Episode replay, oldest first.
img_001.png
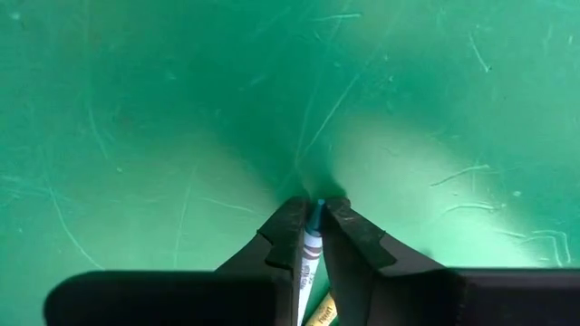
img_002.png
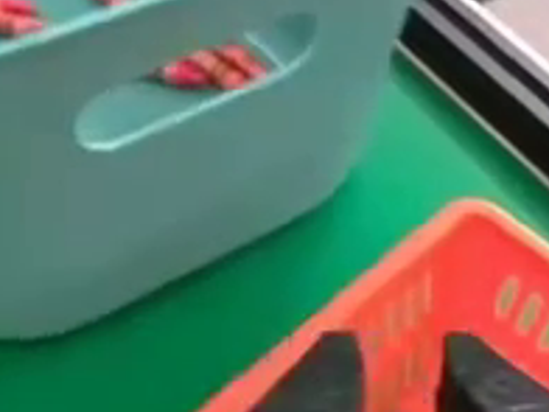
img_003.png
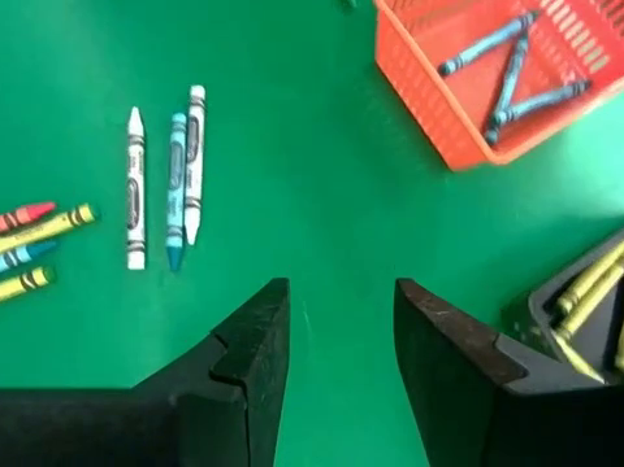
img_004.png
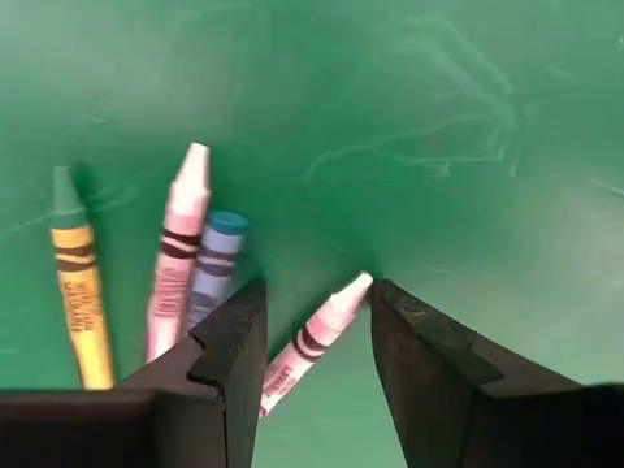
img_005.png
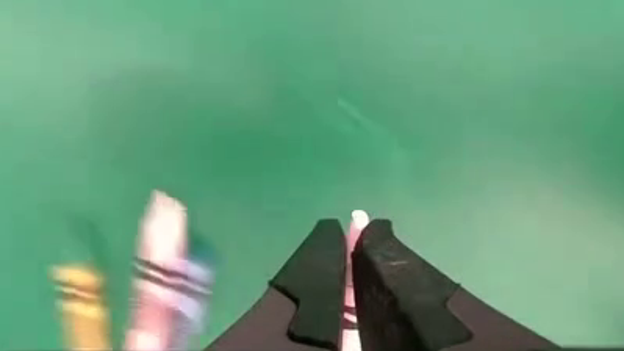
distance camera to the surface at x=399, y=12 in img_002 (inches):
9
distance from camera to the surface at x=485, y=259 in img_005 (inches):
7
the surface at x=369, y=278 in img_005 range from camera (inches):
3
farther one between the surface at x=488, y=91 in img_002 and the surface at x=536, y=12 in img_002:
surface at x=536, y=12 in img_002
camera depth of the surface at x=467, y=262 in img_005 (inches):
7
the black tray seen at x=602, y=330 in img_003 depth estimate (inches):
10
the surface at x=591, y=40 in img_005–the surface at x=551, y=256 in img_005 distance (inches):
3
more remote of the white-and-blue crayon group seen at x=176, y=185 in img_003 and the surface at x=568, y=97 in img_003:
surface at x=568, y=97 in img_003
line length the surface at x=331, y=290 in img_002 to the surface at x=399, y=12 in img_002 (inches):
4
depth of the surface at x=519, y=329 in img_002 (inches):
9
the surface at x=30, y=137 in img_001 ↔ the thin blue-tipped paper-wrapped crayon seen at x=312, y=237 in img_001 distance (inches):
4
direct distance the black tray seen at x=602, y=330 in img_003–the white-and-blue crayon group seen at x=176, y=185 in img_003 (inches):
10
